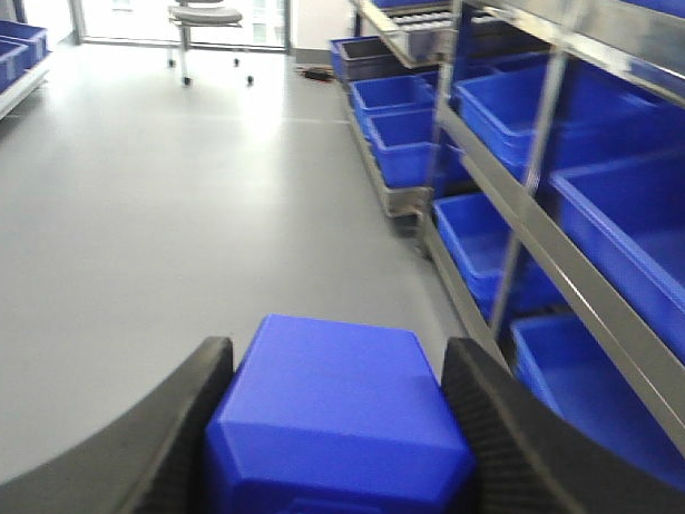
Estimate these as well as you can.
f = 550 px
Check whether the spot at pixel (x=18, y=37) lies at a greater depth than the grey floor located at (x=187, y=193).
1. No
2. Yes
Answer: 2
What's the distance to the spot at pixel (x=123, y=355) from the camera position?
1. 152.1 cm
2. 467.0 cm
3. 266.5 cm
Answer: 1
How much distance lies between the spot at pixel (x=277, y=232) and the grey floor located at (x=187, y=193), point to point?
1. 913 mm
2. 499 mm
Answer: 2
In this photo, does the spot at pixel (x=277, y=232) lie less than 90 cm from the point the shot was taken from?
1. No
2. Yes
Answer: 1
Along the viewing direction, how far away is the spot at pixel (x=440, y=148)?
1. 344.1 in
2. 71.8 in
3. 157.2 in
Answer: 2
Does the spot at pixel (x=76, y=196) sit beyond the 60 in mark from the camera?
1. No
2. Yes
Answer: 2
